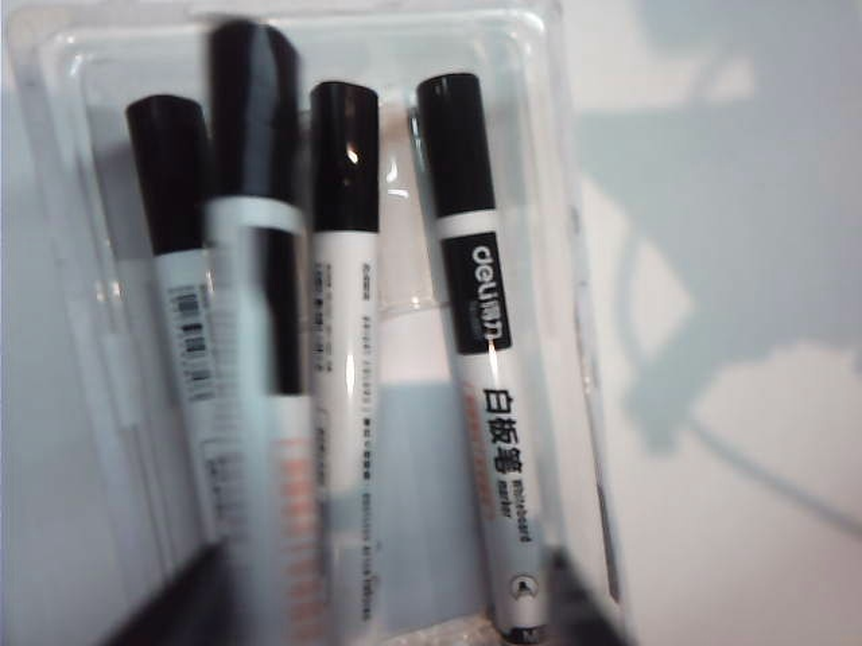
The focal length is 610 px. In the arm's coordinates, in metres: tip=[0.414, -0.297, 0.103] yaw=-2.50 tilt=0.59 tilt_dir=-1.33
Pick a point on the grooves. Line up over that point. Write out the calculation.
Grooves: at (398, 288)
Going straight down, the gripper lands at: (351, 498)
Gap right in the picture ≈ 0.010 m
Gap up in the picture ≈ 0.049 m
Picture right, in the arm's axes = (cos(yaw), sin(yaw)) = (cos(-2.50), sin(-2.50)) = (-0.801, -0.598)
Picture up, in the arm's axes = (-sin(yaw), cos(yaw)) = (0.598, -0.801)
Move = gap right × picture right + gap up × picture up = 0.010 × (-0.801, -0.598) + 0.049 × (0.598, -0.801) = (0.021, -0.045) m
Goal = tip + move = (0.414, -0.297) + (0.021, -0.045) = (0.435, -0.342) m
Distance to move = √(0.021² + (-0.045)²) = 0.050 m
Lined up to begin with (within 0.02 m)? 0.050 ≥ 0.02, so no
